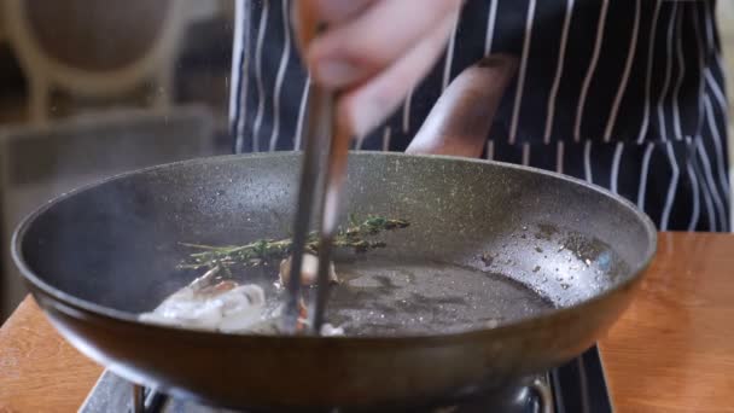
Depth of the pan rim from the viewer?
Answer: It's roughly 0.465 metres from the lens.
Can u tell how long the pan rim is
Answer: It comes to about 0.279 metres.
